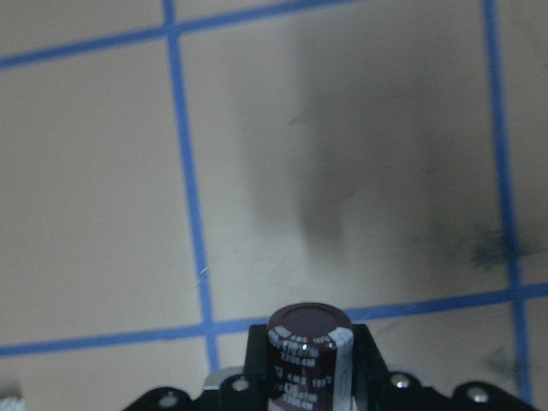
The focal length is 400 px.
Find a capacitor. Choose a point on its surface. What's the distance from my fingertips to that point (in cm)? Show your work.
Where the fingertips would meet: pixel (306, 349), depth ~ 16.0 cm
Capacitor: pixel (311, 336), depth ~ 13.5 cm
Forward = object depth - fingertip depth = 13.5 - 16.0 = -2.5 cm
Right of the fingertips ~ 0.0 cm
Down from the fingertips ~ -1.4 cm
Total distance = sqrt(forward**2 + right**2 + down**2) = sqrt((-2.5)**2 + 0.0**2 + (-1.4)**2) = 2.9 cm
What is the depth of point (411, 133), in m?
0.309
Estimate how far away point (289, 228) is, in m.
0.320
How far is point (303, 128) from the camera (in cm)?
31.6
